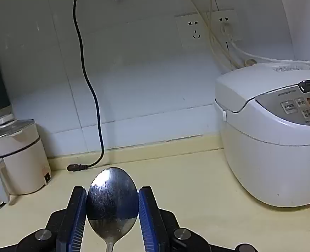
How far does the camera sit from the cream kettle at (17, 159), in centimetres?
47.8 cm
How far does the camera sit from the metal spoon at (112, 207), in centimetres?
10.8 cm
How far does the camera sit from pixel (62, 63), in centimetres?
56.0 cm
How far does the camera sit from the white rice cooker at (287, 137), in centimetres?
24.4 cm
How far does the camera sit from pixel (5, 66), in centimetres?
56.2 cm
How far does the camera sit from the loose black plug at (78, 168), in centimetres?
61.9 cm
